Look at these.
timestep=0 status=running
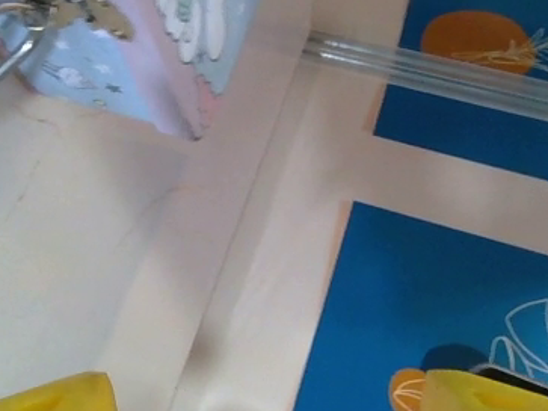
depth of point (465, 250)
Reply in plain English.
The estimated depth of point (465, 250) from the camera is 80.0 cm.
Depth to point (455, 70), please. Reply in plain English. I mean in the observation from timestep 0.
The camera's distance to point (455, 70) comes out to 89.2 cm.
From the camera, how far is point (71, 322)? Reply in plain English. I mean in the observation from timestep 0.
The camera sees point (71, 322) at a depth of 34.1 cm.
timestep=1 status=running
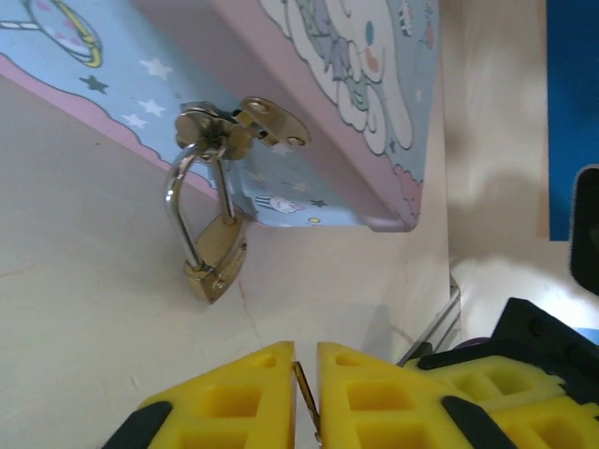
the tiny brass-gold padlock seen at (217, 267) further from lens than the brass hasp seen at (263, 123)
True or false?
True
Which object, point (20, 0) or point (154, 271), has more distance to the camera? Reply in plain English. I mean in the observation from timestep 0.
Of point (20, 0) and point (154, 271), the more remote from the camera is point (154, 271).
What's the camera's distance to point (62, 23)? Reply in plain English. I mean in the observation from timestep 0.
The distance between the lens and point (62, 23) is 17.0 cm.
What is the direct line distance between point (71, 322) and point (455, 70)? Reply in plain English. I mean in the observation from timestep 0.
The distance of point (71, 322) from point (455, 70) is about 72.7 cm.
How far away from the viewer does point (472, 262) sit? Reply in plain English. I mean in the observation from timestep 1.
The scene depth at point (472, 262) is 58.9 cm.
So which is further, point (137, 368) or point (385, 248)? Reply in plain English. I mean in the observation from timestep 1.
Of point (137, 368) and point (385, 248), the more remote from the camera is point (385, 248).
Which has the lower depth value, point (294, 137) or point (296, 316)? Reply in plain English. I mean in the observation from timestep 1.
Of point (294, 137) and point (296, 316), the one in front from the camera's view is point (294, 137).
